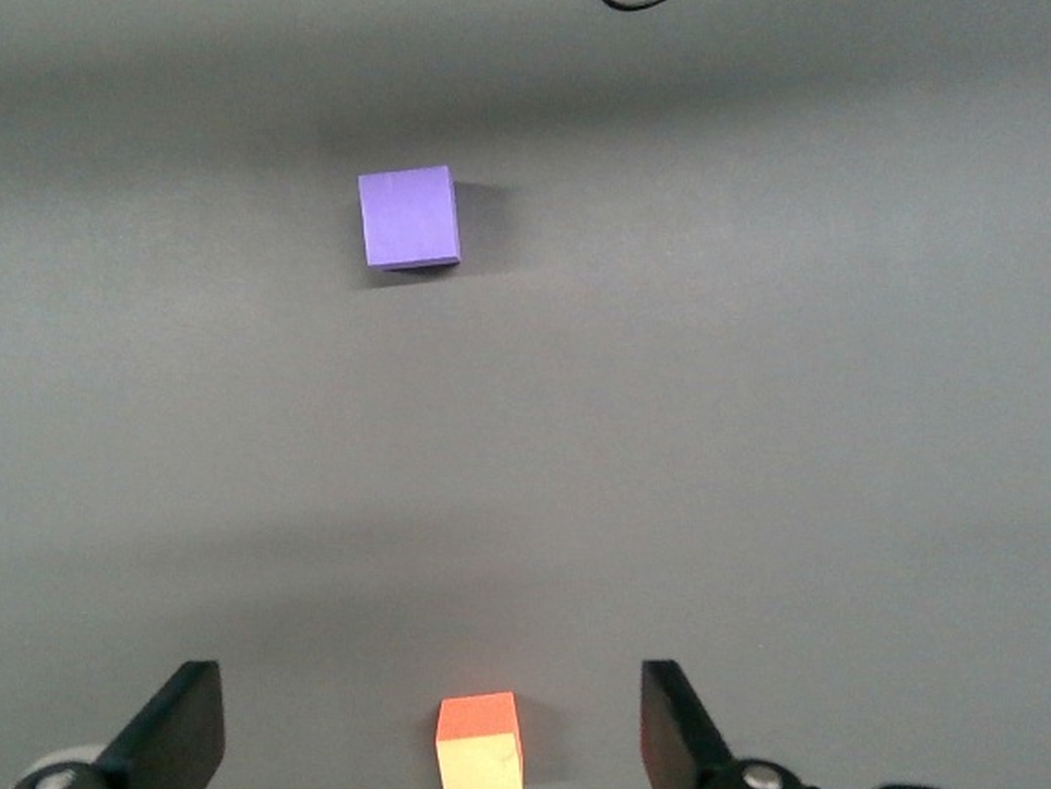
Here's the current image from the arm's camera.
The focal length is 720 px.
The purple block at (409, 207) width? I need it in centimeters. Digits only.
6.2
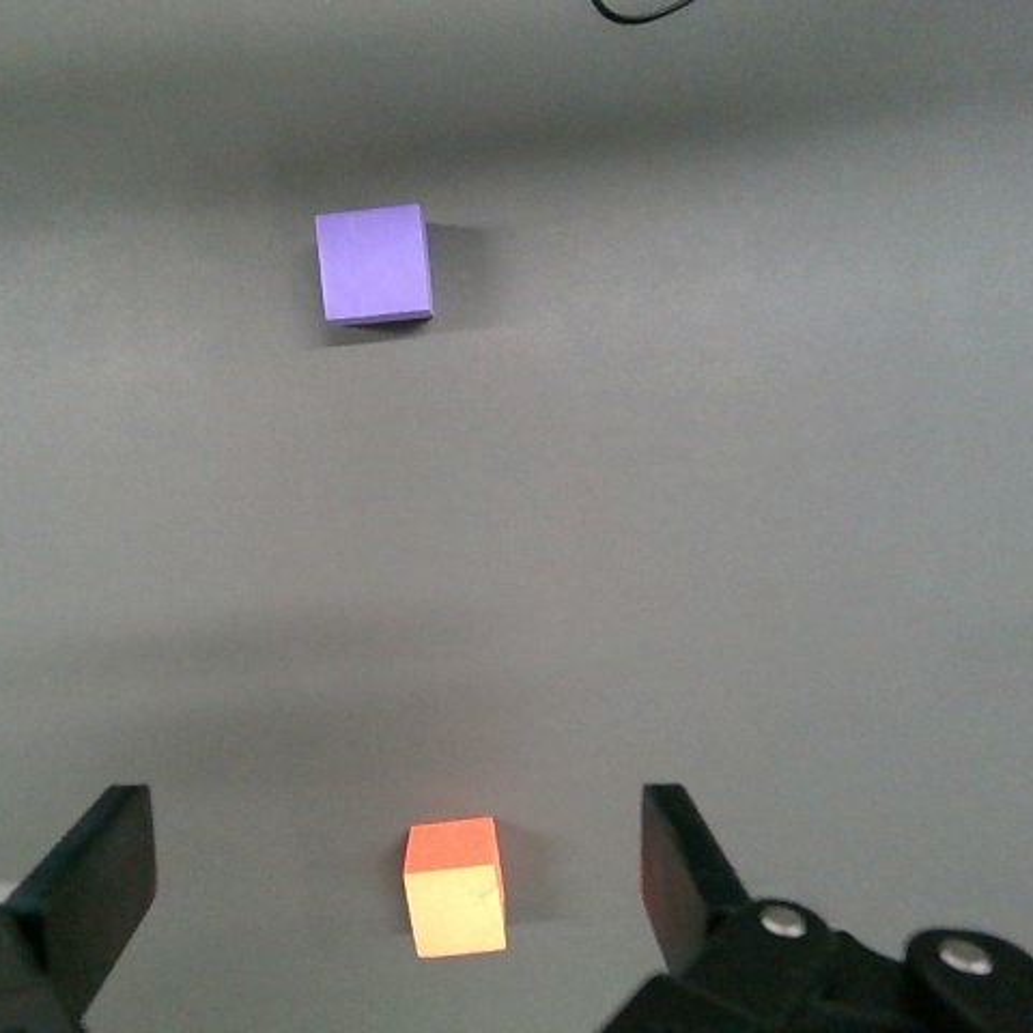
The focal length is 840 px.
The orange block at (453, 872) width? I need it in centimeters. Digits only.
6.2
